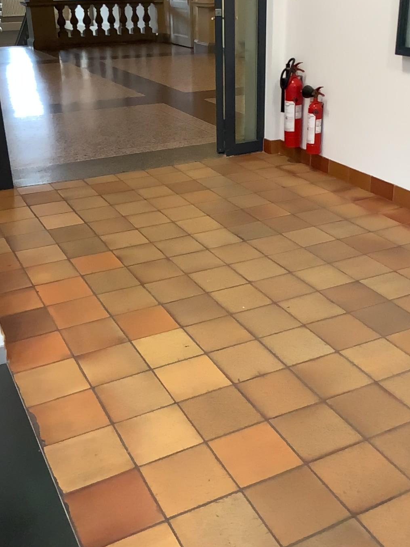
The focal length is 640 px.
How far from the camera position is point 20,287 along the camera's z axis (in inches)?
131

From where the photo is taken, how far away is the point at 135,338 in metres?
2.87

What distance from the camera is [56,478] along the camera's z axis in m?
2.11

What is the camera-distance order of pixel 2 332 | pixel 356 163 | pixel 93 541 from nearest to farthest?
pixel 93 541 → pixel 2 332 → pixel 356 163

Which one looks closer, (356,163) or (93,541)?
(93,541)

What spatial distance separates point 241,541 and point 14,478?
762mm

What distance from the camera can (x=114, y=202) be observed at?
445cm

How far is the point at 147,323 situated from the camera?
298 cm

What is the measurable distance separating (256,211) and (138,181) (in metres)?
1.06

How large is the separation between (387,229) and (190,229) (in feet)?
4.02

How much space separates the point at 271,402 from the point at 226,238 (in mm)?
1599

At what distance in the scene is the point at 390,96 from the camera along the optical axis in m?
4.24

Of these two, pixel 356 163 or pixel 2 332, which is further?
pixel 356 163

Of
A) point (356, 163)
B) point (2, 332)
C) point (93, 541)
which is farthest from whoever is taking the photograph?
point (356, 163)

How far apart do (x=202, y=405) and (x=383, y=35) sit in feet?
9.63

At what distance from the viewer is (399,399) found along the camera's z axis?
2.44 m

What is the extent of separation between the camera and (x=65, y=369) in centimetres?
266

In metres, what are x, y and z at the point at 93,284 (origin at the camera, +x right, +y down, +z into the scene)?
(-0.58, 0.05, 3.34)

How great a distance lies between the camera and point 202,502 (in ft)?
6.56

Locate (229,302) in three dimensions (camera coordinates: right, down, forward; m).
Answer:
(0.12, 0.14, 3.16)

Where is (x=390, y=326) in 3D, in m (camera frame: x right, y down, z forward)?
(0.84, 0.24, 2.93)

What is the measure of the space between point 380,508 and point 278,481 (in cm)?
32
